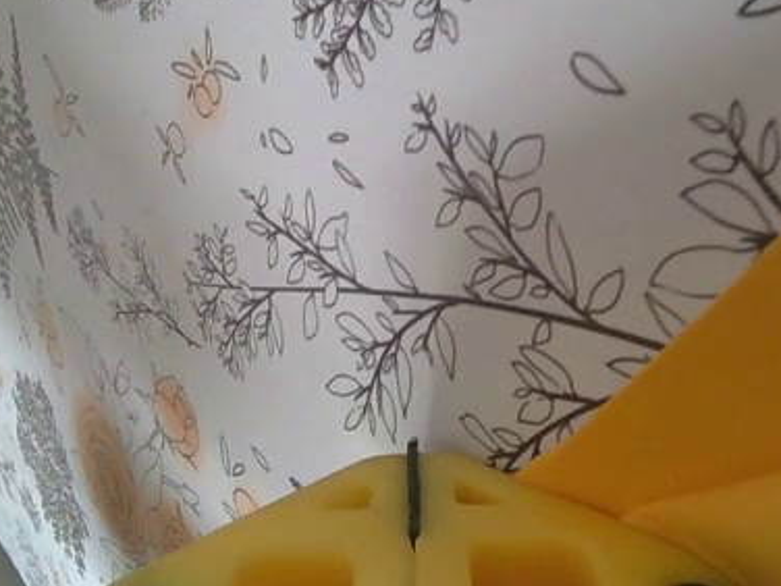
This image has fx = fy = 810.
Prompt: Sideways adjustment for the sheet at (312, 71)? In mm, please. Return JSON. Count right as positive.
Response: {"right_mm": -12}

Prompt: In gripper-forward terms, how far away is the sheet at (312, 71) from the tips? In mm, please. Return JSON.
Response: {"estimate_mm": 25}

